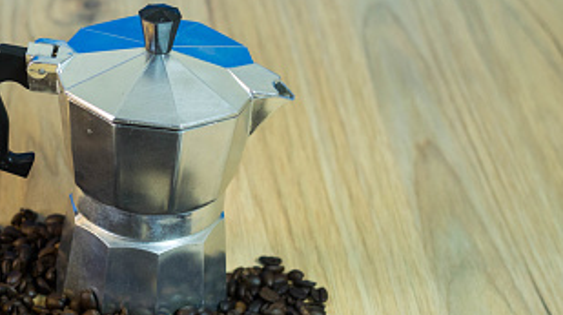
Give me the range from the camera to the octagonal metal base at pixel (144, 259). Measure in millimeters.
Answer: 805 millimeters
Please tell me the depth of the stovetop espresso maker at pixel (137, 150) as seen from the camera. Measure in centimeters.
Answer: 75.6 centimeters
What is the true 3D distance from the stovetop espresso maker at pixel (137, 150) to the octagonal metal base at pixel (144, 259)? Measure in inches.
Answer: 2.7 inches
